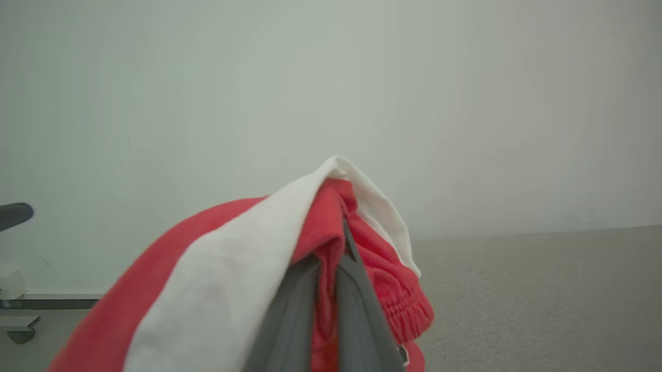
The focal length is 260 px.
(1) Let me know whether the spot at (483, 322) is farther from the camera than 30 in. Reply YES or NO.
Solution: NO
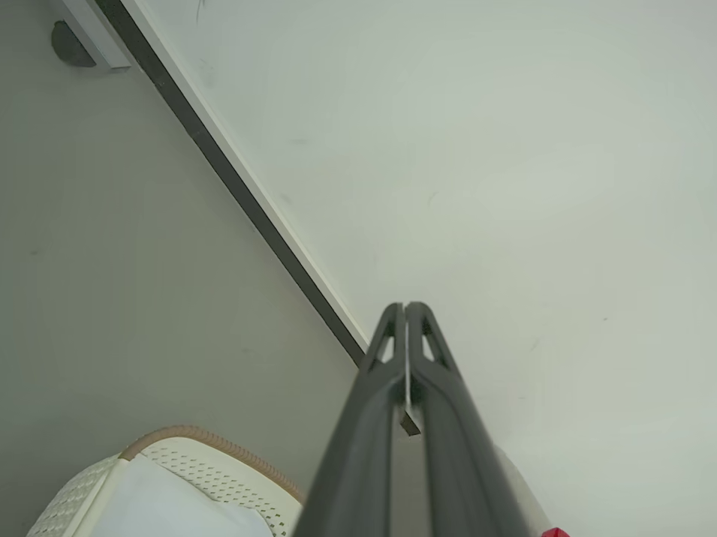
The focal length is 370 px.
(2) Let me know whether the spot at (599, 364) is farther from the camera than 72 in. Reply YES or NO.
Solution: NO
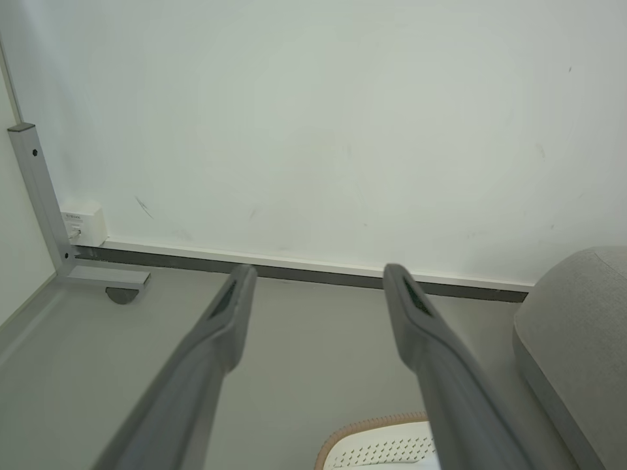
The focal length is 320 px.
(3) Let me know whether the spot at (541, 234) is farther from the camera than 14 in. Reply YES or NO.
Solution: YES
